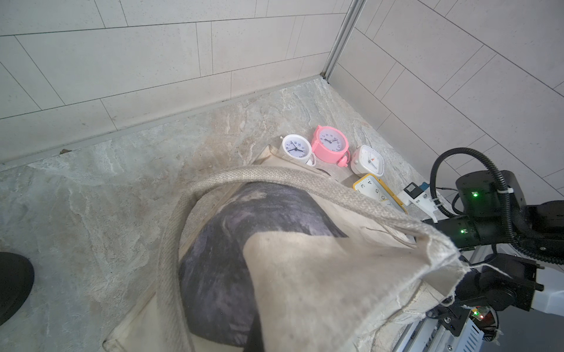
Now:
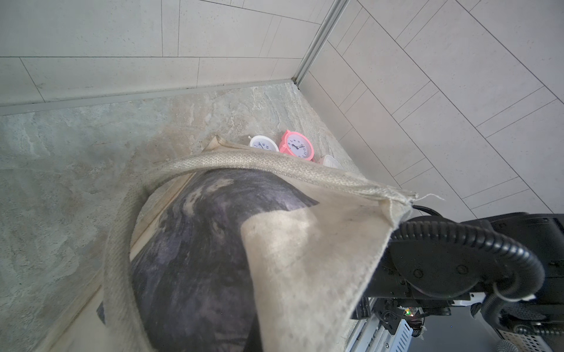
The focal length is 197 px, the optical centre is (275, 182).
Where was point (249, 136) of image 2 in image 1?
[281, 137]
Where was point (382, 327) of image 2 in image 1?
[441, 327]
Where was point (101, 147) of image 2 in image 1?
[159, 161]
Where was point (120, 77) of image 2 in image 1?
[169, 100]
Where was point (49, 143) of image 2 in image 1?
[123, 162]
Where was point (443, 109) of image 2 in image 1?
[505, 74]
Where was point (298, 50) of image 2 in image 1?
[324, 45]
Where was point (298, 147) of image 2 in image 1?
[331, 141]
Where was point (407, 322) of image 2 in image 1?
[476, 324]
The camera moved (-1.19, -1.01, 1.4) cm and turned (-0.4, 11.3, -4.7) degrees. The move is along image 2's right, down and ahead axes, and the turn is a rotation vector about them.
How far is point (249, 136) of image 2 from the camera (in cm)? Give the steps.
Same point in image 1: (281, 137)
Lens distortion: small
With the camera's turn undone = (281, 137) rotated by (0.4, -11.3, 4.7) degrees = (246, 134)
Disparity in x = 246 − 249 = -3 px, too small to triangulate
Depth by eye ≈ 56.5 cm
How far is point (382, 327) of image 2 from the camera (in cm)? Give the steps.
Same point in image 1: (441, 327)
Lens distortion: small, but non-square pixels can throw off triangulation
Depth by eye ≈ 47.6 cm
